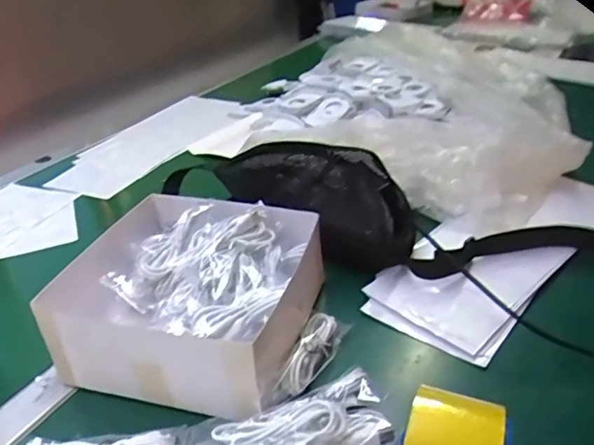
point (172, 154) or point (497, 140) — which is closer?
point (497, 140)

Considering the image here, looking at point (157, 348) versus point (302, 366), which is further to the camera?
point (302, 366)

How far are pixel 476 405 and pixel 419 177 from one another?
0.406 m

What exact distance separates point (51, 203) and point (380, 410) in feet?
1.949

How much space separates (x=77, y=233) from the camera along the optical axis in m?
0.730

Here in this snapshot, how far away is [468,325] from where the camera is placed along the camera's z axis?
1.687 ft

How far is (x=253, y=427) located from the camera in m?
0.399

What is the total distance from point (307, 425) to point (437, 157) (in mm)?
426

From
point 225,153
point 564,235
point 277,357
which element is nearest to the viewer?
point 277,357

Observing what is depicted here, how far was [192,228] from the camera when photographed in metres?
0.570

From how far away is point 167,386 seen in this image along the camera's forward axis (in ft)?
1.471

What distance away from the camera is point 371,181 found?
0.633m

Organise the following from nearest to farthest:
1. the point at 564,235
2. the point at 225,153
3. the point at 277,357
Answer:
the point at 277,357 < the point at 564,235 < the point at 225,153

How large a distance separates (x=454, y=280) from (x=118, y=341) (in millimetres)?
340

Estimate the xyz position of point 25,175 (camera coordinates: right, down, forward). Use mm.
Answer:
(-454, -78, 894)

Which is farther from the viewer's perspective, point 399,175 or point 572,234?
point 399,175

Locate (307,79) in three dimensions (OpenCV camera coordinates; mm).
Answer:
(20, -267, 981)

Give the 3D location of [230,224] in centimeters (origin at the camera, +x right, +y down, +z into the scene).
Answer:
(-6.8, 0.2, 53.7)

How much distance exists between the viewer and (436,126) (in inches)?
30.60

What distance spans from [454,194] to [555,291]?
0.167m

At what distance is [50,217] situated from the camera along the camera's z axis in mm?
759

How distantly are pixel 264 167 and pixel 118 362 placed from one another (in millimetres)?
389

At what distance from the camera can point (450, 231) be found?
661 mm
